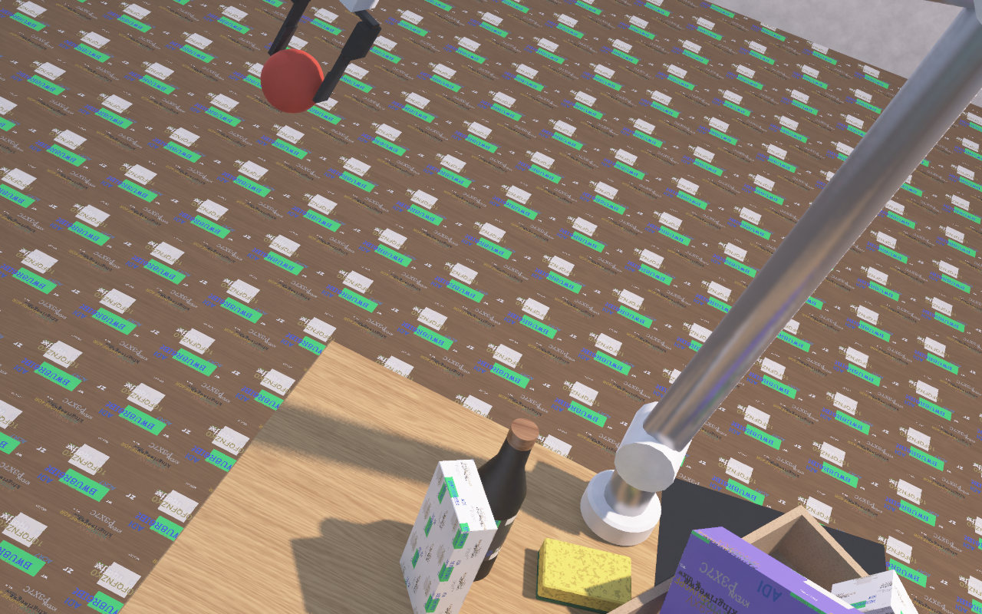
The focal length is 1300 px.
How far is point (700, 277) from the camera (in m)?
3.523
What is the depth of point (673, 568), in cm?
156.9
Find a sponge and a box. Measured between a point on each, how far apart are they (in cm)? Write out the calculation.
Sponge: pixel (582, 577), depth ≈ 148.4 cm
Box: pixel (448, 539), depth ≈ 132.4 cm
Gap across the image ≈ 16.4 cm
Depth gap = 148.4 - 132.4 = 16.0 cm
Total distance = √(gap across the image² + depth gap²) = √(16.4² + 16.0²) = 22.9 cm
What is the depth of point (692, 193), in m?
3.802
